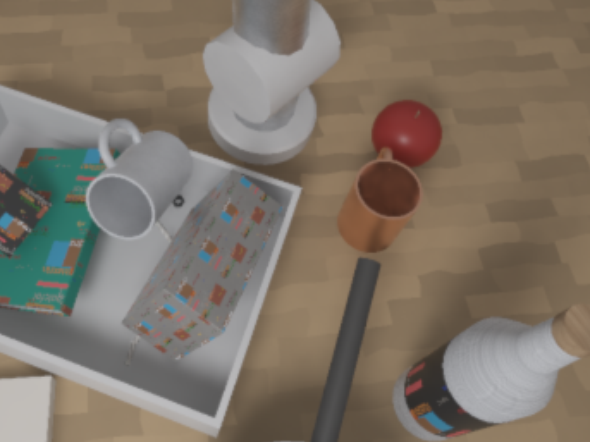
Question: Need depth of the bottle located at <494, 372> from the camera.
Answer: 48.8cm

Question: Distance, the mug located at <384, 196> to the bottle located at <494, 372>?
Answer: 30.7cm

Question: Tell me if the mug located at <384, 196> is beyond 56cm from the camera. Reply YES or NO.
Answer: YES

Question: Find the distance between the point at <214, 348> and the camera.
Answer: 67.1cm

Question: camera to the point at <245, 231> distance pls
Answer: 60.8cm

